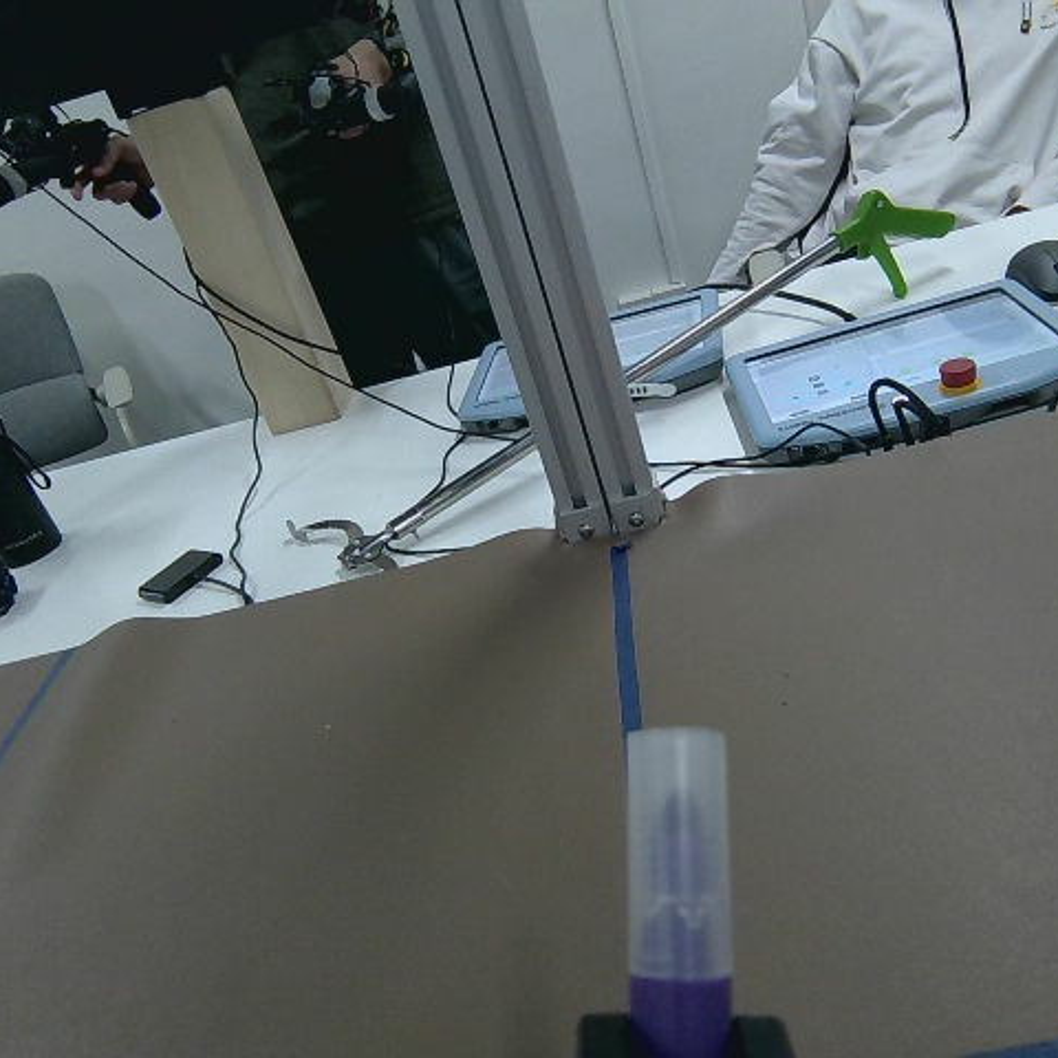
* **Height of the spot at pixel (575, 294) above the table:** 16.2 cm
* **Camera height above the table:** 33.1 cm
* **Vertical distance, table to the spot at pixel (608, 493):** 3.4 cm
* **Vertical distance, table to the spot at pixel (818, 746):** 0.0 cm
